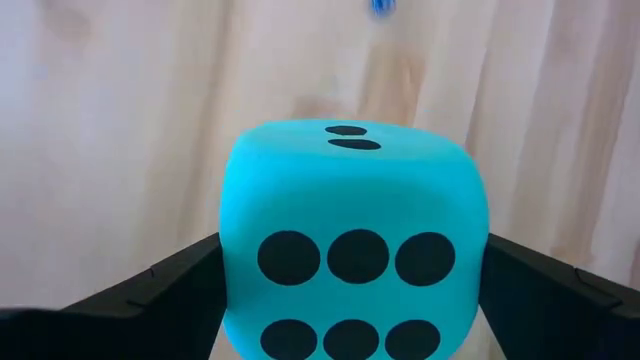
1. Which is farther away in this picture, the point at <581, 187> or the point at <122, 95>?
The point at <581, 187>
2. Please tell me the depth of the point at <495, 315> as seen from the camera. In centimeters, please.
8.9 cm
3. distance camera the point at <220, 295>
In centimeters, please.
8.9 cm
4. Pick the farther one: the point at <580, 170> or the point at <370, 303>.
The point at <580, 170>
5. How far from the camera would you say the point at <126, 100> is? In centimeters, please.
21.1 cm
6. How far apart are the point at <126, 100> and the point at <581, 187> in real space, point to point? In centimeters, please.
34.0 cm
